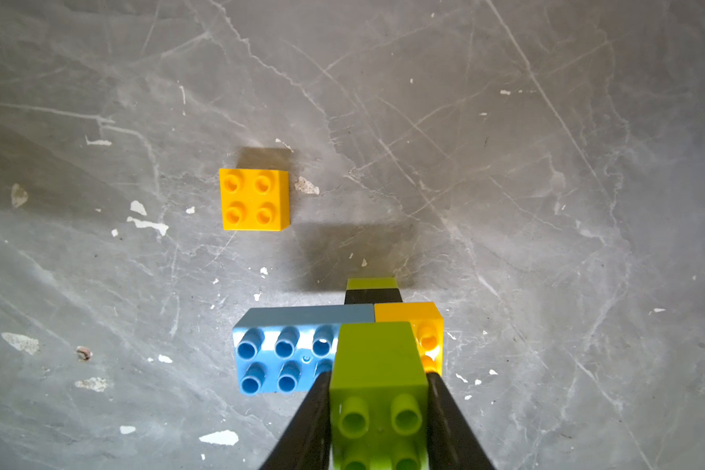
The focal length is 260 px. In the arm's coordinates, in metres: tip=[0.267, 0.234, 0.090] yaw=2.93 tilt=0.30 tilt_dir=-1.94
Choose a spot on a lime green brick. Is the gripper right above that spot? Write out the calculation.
Lime green brick: at (377, 385)
Spot straight below the gripper: (377, 385)
Error right in the image ≈ -0.001 m
Error up in the image ≈ 0.012 m
Image right, in the arm's axes = (cos(yaw), sin(yaw)) = (cos(2.93), sin(2.93)) = (-0.978, 0.210)
Image up, in the arm's axes = (-sin(yaw), cos(yaw)) = (-0.210, -0.978)
Move = error right × image right + error up × image up = -0.001 × (-0.978, 0.210) + 0.012 × (-0.210, -0.978) = (-0.002, -0.012) m
New position = tip + move = (0.267, 0.234) + (-0.002, -0.012) = (0.265, 0.222) m
Length of the move = √((-0.002)² + (-0.012)²) = 0.012 m
Lined up (within 0.02 m)? 0.012 < 0.02, so yes
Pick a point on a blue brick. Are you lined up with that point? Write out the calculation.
Blue brick: at (283, 339)
Spot straight below the gripper: (377, 385)
Error right in the image ≈ -0.041 m
Error up in the image ≈ 0.002 m
Image right, in the arm's axes = (cos(yaw), sin(yaw)) = (cos(2.93), sin(2.93)) = (-0.978, 0.210)
Image up, in the arm's axes = (-sin(yaw), cos(yaw)) = (-0.210, -0.978)
Move = error right × image right + error up × image up = -0.041 × (-0.978, 0.210) + 0.002 × (-0.210, -0.978) = (0.040, -0.011) m
New position = tip + move = (0.267, 0.234) + (0.040, -0.011) = (0.307, 0.223) m
Length of the move = √(0.040² + (-0.011)²) = 0.041 m
Lined up (within 0.02 m)? 0.041 ≥ 0.02, so no
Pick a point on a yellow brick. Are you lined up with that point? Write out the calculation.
Yellow brick: at (254, 190)
Spot straight below the gripper: (377, 385)
Error right in the image ≈ -0.065 m
Error up in the image ≈ 0.064 m
Image right, in the arm's axes = (cos(yaw), sin(yaw)) = (cos(2.93), sin(2.93)) = (-0.978, 0.210)
Image up, in the arm's axes = (-sin(yaw), cos(yaw)) = (-0.210, -0.978)
Move = error right × image right + error up × image up = -0.065 × (-0.978, 0.210) + 0.064 × (-0.210, -0.978) = (0.050, -0.076) m
New position = tip + move = (0.267, 0.234) + (0.050, -0.076) = (0.317, 0.158) m
Length of the move = √(0.050² + (-0.076)²) = 0.091 m
Lined up (within 0.02 m)? 0.091 ≥ 0.02, so no
